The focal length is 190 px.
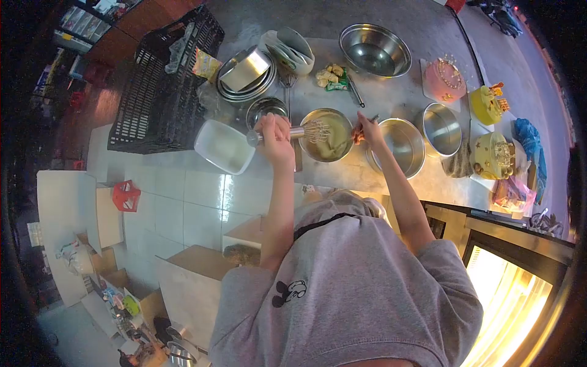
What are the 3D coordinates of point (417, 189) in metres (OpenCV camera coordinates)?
(0.431, -0.001, 0.558)

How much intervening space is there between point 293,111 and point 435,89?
0.58 metres

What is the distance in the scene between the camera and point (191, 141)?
0.57 metres

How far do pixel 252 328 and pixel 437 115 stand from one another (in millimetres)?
831

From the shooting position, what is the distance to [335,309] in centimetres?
18.0

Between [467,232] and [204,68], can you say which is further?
[467,232]

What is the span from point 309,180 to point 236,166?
0.849ft

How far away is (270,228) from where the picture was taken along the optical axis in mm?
343

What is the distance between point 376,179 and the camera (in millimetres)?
572

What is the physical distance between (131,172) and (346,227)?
85.22 inches

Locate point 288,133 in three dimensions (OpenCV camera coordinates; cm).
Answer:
(-1.0, -9.3, 30.1)

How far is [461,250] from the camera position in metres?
0.62

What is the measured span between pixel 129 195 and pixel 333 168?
2201 mm

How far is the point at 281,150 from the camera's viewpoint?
0.29m

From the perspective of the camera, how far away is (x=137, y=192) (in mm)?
1484

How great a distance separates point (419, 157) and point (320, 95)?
15.36 inches

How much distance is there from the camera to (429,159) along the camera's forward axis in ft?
1.80

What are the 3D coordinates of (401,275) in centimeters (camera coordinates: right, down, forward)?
(14.1, 11.2, 20.0)

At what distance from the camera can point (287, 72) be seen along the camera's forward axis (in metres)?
0.58
